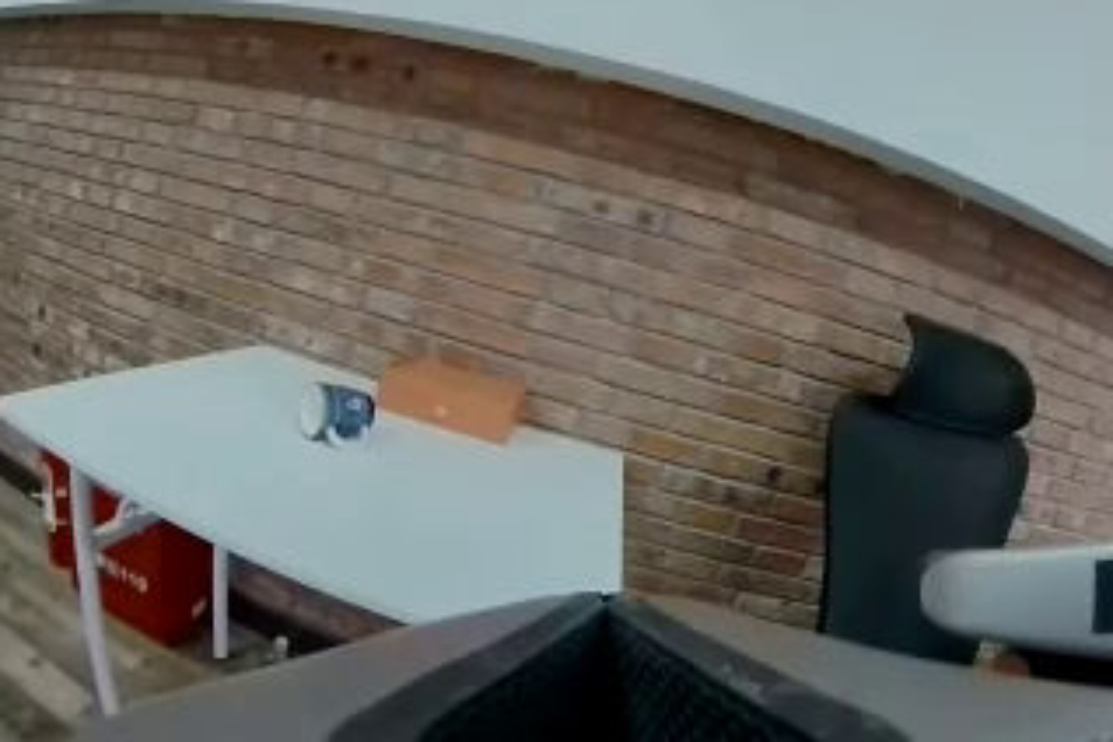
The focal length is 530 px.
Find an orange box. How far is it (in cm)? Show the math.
Position in the image: (446, 397)
Opposite edges: (384, 378), (515, 416)
Size in pixels = sqrt((515 - 384)^2 + (416 - 378)^2) = 136 px
True size: about 23.6 cm
Distance from the camera = focal length * true size / size in pixels = 530 * 23.6 / 136 = 92.0 cm
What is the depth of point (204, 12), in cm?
88.8
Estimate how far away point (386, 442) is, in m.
0.753
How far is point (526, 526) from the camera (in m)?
0.627
